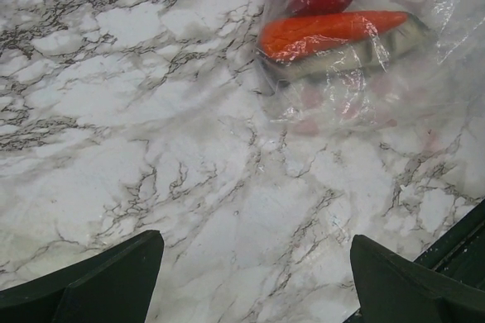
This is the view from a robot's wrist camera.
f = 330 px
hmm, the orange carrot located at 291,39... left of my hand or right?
right
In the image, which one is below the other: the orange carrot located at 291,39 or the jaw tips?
the jaw tips
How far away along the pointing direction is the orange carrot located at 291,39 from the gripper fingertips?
approximately 24 cm
